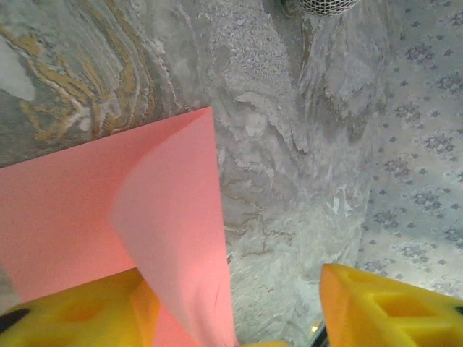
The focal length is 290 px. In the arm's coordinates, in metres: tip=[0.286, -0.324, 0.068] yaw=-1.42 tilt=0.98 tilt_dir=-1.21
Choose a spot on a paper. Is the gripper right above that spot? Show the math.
Paper: at (155, 169)
Spot straight below the gripper: (143, 239)
Gap right in the image ≈ 0.009 m
Gap up in the image ≈ 0.028 m
Image right, in the arm's axes = (cos(yaw), sin(yaw)) = (cos(-1.42), sin(-1.42)) = (0.150, -0.989)
Image up, in the arm's axes = (-sin(yaw), cos(yaw)) = (0.989, 0.150)
Move = gap right × image right + gap up × image up = 0.009 × (0.150, -0.989) + 0.028 × (0.989, 0.150) = (0.029, -0.005) m
New position = tip + move = (0.286, -0.324) + (0.029, -0.005) = (0.315, -0.329) m
Distance to move = √(0.029² + (-0.005)²) = 0.029 m
Lined up (within 0.02 m)? 0.029 ≥ 0.02, so no
